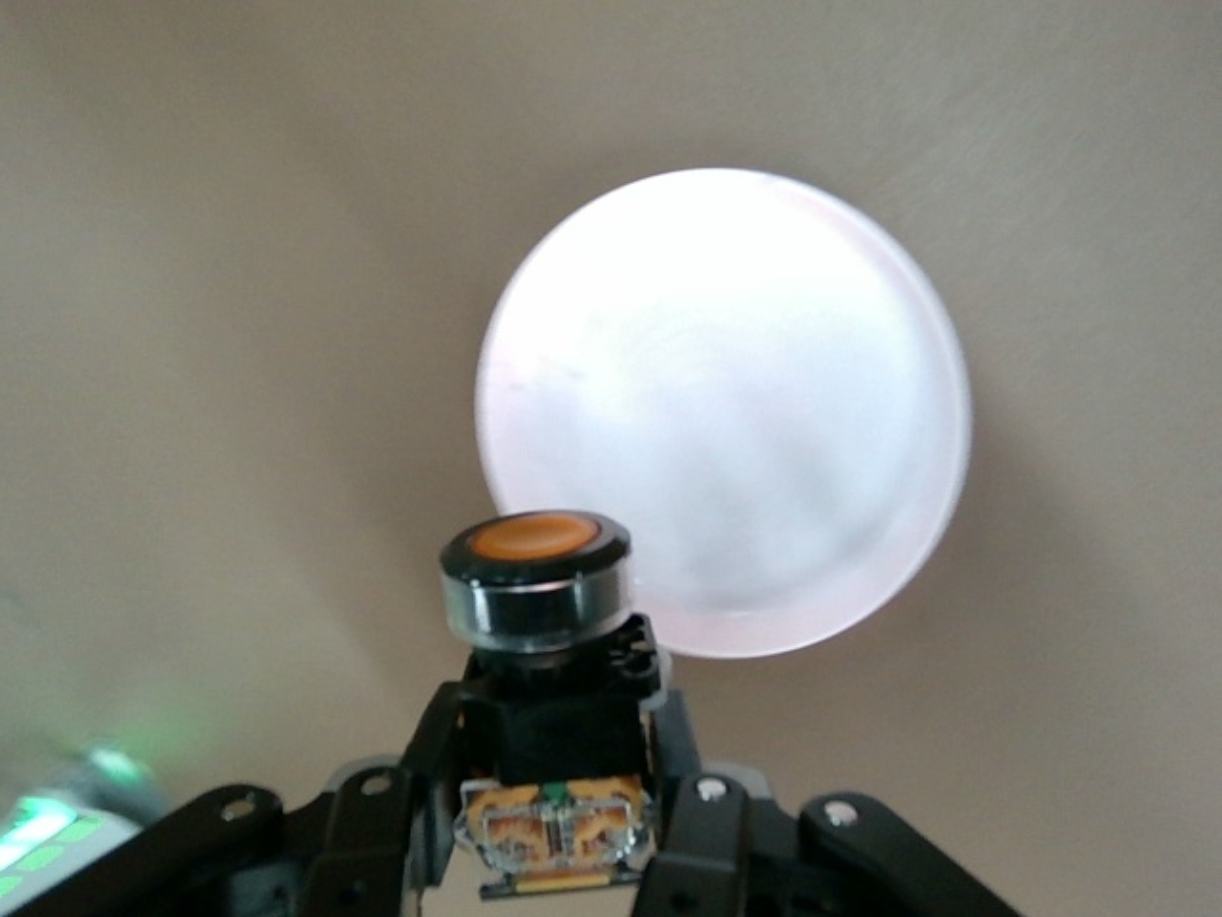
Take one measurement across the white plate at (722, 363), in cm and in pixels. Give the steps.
Real size ≈ 18.3 cm
Edge pixels: (540, 245), (923, 560)
Apparent size = sqrt((923 - 540)^2 + (560 - 245)^2) = 496 px
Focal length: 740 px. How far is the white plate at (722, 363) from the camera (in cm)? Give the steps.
Distance from the camera = focal length * real size / apparent size = 740 * 18.3 / 496 = 27.3 cm
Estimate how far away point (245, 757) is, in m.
0.433
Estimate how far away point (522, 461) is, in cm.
31.6
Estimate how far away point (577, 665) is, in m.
0.135
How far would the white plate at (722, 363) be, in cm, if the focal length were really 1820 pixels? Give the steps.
Distance from the camera = focal length * real size / apparent size = 1820 * 18.3 / 496 = 67.1 cm
